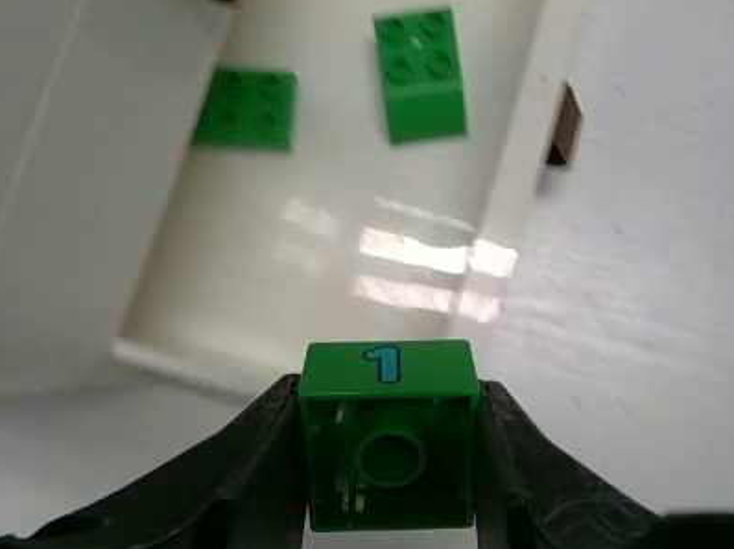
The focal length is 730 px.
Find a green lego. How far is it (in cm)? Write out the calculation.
Pixel: (415, 41)
Opposite edges: (412, 13), (429, 137)
Apparent size = √((429 − 412)² + (137 − 13)²) = 125 px
Real size ≈ 4.8 cm
Distance = focal length × real size / apparent size = 730 × 4.8 / 125 = 28.0 cm
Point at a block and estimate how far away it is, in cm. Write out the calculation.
Pixel: (390, 408)
Opposite edges: (389, 343), (389, 527)
Apparent size = 527 − 343 = 184 px
Real size ≈ 3.5 cm
Distance = focal length × real size / apparent size = 730 × 3.5 / 184 = 13.9 cm
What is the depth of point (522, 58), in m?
0.309
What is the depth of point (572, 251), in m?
0.302
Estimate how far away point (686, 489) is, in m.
0.292
